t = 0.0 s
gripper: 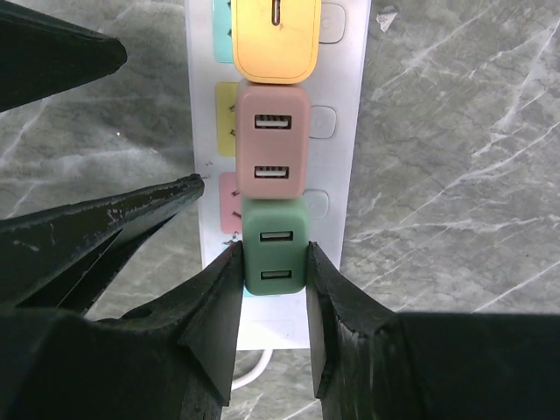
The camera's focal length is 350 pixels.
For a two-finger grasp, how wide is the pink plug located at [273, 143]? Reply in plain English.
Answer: I'd put it at 2.5 centimetres.
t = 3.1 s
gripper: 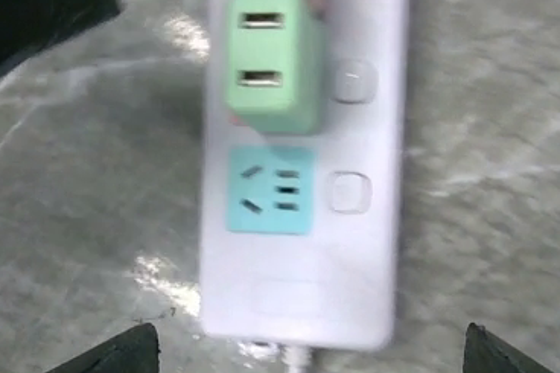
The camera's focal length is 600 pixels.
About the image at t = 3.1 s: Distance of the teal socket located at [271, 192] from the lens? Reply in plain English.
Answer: It's roughly 23.5 centimetres from the lens.
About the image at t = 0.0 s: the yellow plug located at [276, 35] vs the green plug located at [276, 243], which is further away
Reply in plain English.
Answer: The green plug is further.
